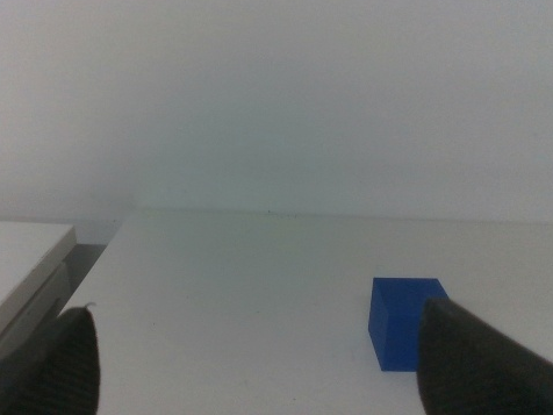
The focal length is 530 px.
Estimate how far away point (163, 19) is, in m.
0.57
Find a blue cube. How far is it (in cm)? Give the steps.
Location: (401, 294)
Endpoints: (402, 370), (410, 278)
Apparent size = sqrt((410 - 402)^2 + (370 - 278)^2) = 92 px
Physical size: about 7.1 cm
Distance from the camera = focal length * physical size / apparent size = 530 * 7.1 / 92 = 40.9 cm
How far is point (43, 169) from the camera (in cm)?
65.5
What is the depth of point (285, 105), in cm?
59.8
